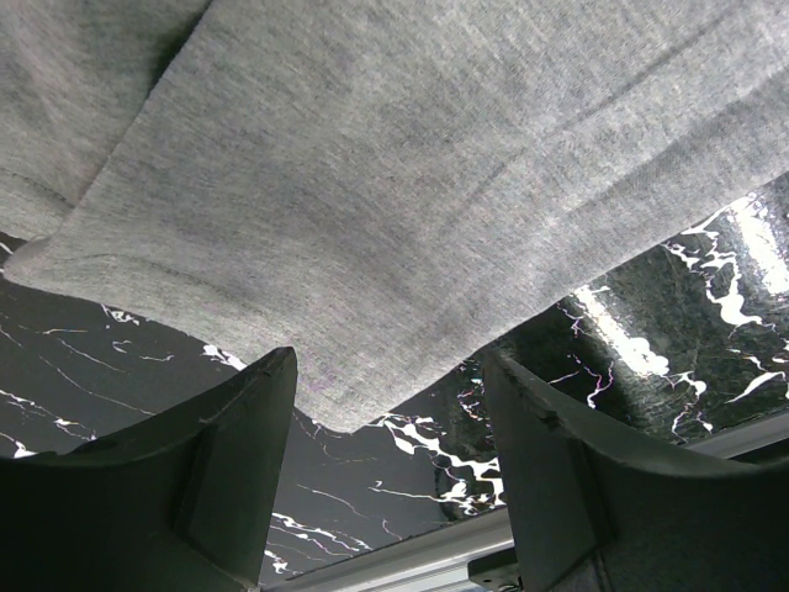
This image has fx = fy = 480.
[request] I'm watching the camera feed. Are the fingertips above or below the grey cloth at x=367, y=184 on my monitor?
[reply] below
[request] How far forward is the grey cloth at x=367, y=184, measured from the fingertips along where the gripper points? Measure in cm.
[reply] 3.3 cm
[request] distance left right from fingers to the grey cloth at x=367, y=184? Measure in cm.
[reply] 0.6 cm left
